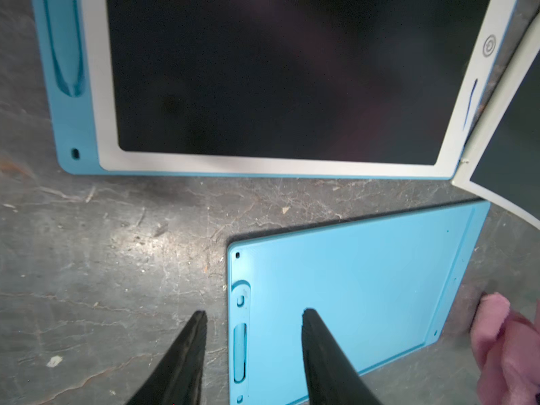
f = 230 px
The remaining forward travel before the fingers are even with the tablet at (251, 87) is 7 centimeters.
In the wrist camera view, aligning the jaws with the tablet at (251, 87) takes a move of 0 centimeters to the left and 8 centimeters up.
